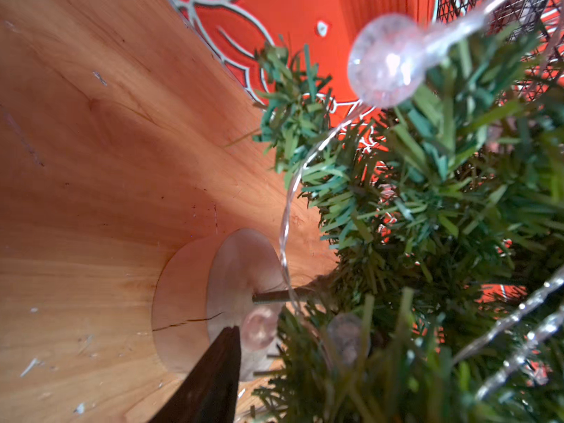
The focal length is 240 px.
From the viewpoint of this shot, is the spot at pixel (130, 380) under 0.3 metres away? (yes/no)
yes
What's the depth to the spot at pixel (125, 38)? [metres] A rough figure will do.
0.20
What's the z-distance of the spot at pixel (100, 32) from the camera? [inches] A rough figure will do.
7
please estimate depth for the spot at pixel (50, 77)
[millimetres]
150
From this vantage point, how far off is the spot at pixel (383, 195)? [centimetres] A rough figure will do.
11
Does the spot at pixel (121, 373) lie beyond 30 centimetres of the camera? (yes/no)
no
